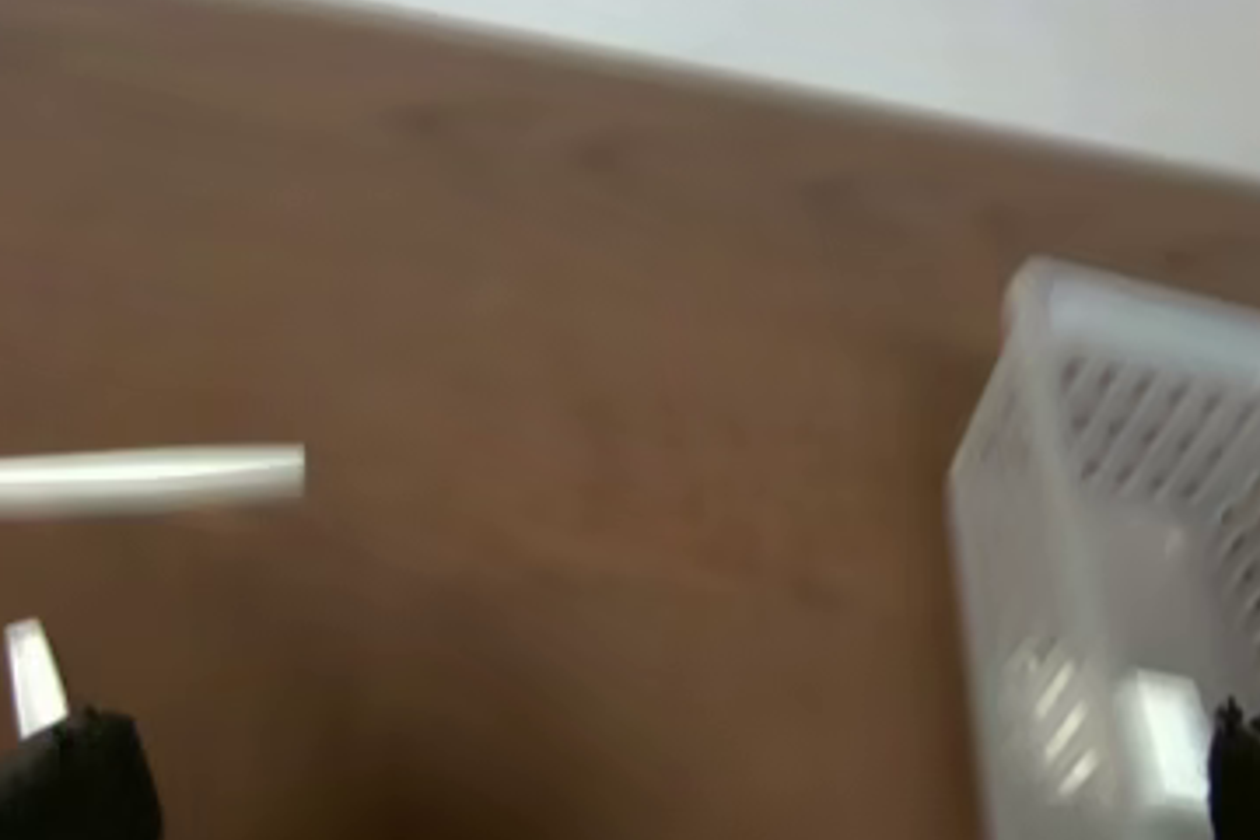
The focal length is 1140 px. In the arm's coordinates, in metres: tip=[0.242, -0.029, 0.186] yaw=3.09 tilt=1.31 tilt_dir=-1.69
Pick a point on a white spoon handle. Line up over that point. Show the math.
White spoon handle: pixel (215, 474)
Going straight down, the gripper lands: below the image
Offset right in the image ≈ -0.097 m
Offset up in the image ≈ 0.193 m
Image right, in the arm's axes = (cos(yaw), sin(yaw)) = (cos(3.09), sin(3.09)) = (-0.999, 0.052)
Image up, in the arm's axes = (-sin(yaw), cos(yaw)) = (-0.052, -0.999)
Move = offset right × image right + offset up × image up = -0.097 × (-0.999, 0.052) + 0.193 × (-0.052, -0.999) = (0.087, -0.198) m
Target = tip + move = (0.242, -0.029) + (0.087, -0.198) = (0.329, -0.227) m
Distance to move = √(0.087² + (-0.198)²) = 0.216 m
Lined up before moving (within 0.02 m)? 0.216 ≥ 0.02, so no
